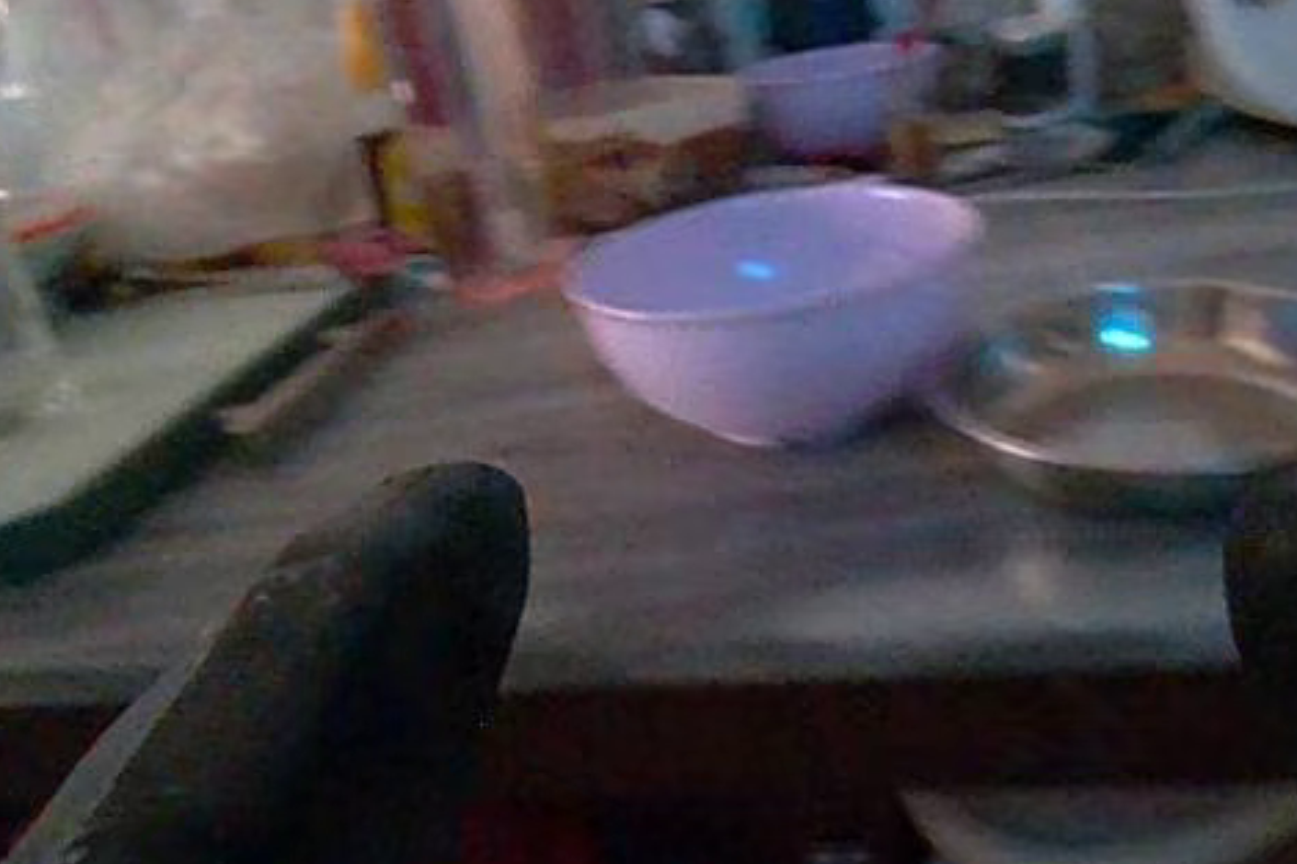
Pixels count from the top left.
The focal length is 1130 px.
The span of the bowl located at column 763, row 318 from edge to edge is 12 cm.
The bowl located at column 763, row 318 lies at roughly 33 cm from the camera.
